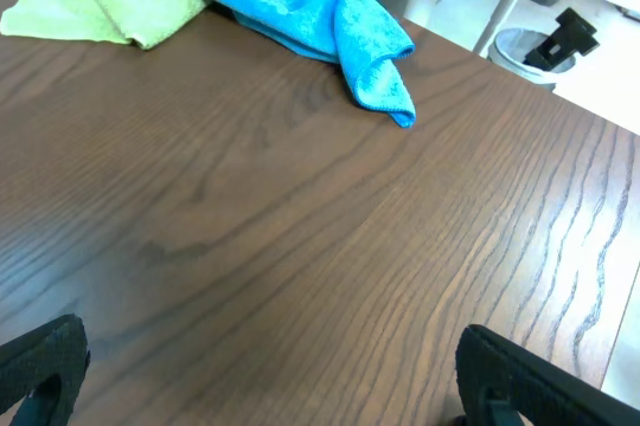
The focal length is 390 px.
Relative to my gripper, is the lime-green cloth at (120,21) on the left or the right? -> Left.
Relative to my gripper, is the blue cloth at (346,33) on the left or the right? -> Right.
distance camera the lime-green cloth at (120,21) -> 35.7 cm.
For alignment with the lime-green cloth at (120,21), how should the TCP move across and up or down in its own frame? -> Left: 14.3 cm / up: 8.4 cm.
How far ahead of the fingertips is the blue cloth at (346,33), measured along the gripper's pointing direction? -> 30.8 cm.
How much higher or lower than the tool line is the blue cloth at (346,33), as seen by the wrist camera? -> Up: 7.4 cm.
